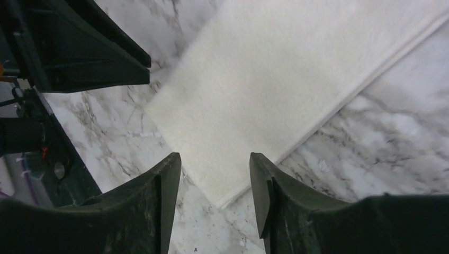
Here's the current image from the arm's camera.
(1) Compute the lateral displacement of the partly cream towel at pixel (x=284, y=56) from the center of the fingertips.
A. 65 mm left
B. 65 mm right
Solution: B
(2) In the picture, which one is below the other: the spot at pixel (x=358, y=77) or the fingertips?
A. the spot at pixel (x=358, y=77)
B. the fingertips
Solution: B
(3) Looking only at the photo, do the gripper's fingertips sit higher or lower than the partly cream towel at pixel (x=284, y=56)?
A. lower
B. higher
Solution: A
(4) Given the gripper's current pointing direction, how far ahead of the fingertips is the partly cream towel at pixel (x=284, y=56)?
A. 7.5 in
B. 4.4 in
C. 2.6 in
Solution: B
